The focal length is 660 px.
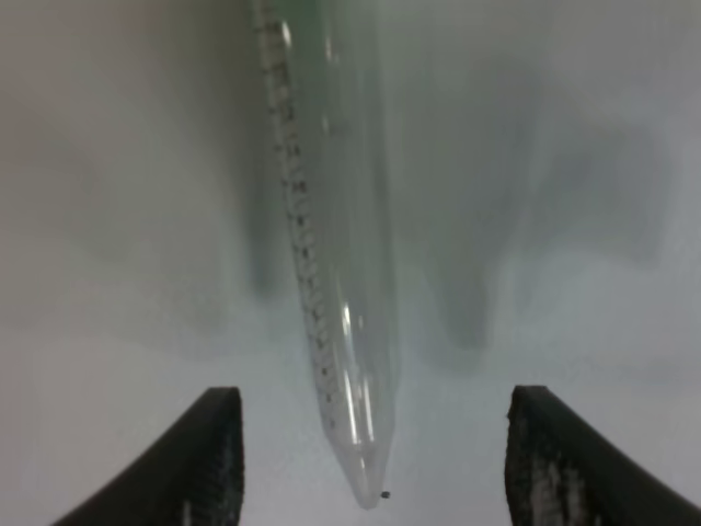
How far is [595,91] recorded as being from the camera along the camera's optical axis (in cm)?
12.9

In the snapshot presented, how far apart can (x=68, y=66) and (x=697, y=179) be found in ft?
0.42

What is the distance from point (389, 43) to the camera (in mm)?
128

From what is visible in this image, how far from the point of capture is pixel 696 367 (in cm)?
14.9

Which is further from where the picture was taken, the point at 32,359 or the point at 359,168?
the point at 32,359

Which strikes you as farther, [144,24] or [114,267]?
[114,267]

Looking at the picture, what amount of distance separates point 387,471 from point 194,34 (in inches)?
4.37

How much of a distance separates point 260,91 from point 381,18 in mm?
28

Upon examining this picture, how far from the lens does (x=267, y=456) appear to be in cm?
17.0

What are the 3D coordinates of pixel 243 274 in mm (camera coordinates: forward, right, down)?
(151, -24, 2)

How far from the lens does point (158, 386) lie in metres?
0.16

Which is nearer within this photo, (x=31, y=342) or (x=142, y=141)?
(x=142, y=141)

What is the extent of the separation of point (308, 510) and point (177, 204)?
0.09 meters

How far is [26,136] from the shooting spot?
0.465ft

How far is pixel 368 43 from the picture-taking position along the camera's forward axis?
12.8 cm

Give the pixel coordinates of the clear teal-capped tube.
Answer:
(329, 219)

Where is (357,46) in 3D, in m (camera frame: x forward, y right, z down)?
(0.128, 0.002, -0.043)

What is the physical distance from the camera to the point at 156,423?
0.17 metres
